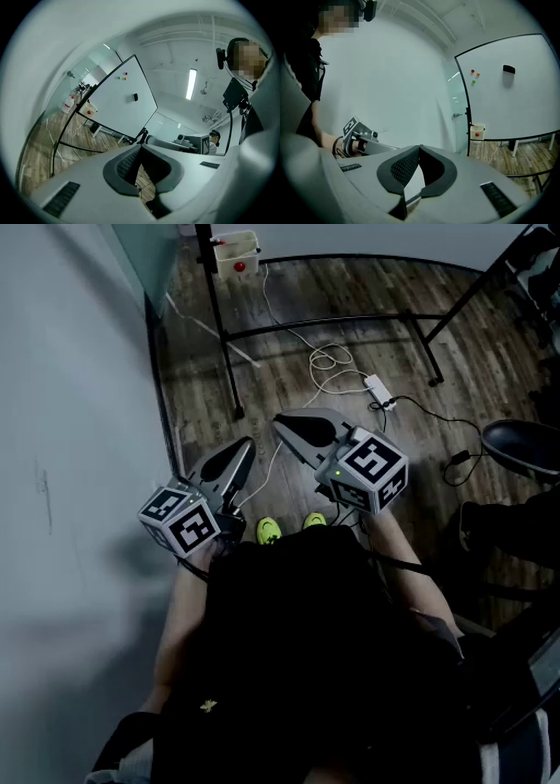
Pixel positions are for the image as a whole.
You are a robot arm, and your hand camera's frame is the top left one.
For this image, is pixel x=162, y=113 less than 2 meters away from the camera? Nope.
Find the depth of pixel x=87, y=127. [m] From the viewpoint of this photo, pixel x=87, y=127 is 1.70 meters away.
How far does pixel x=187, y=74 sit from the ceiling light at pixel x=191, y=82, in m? The 3D distance between the ceiling light at pixel x=191, y=82 and pixel x=187, y=74 comes to 0.85 meters.
